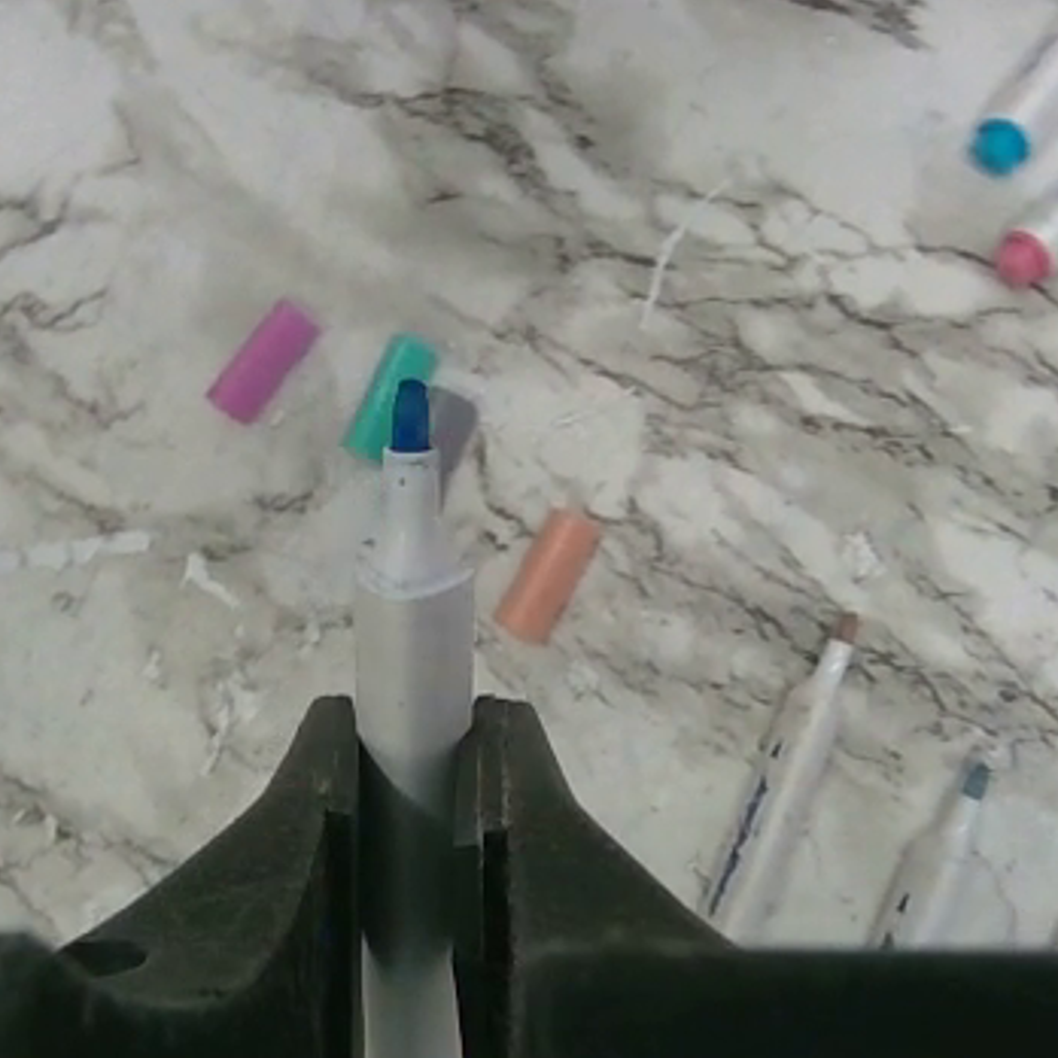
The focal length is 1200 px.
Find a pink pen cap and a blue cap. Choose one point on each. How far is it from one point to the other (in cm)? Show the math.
Pink pen cap: at (278, 342), depth: about 29.3 cm
Blue cap: at (1001, 144), depth: about 25.6 cm
Gap across the image: about 16.6 cm
Depth gap = 29.3 - 25.6 = 3.7 cm
Total distance = sqrt(gap across the image^2 + depth gap^2) = sqrt(16.6^2 + 3.7^2) = 17.0 cm
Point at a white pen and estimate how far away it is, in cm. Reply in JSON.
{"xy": [411, 585], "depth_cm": 13.6}
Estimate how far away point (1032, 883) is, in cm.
25.6
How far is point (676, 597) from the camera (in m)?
0.275
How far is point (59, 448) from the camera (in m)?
0.312
